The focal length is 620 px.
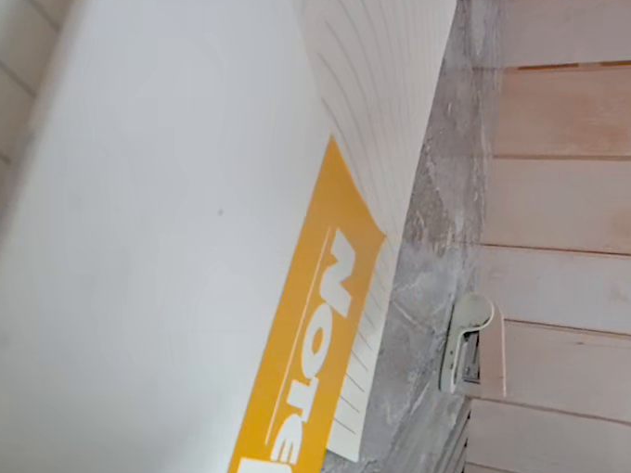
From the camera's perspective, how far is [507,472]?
0.598 metres

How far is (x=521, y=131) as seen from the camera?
0.555 metres

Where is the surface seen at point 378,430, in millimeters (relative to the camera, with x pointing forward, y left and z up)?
(287, -27, -86)

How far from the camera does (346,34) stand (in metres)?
0.168

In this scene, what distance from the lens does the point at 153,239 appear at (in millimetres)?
87

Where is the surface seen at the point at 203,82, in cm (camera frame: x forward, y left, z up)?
(9.4, 1.7, 2.0)

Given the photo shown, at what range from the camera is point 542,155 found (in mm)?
552

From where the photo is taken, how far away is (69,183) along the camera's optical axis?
2.89 inches

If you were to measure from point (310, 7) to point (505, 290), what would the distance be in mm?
475

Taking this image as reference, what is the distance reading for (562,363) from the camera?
56.8cm

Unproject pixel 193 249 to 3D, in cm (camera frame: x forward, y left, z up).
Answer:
(9.8, 2.0, -0.2)

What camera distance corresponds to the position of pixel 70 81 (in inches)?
2.82

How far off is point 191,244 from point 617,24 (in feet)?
1.664

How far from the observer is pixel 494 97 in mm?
508
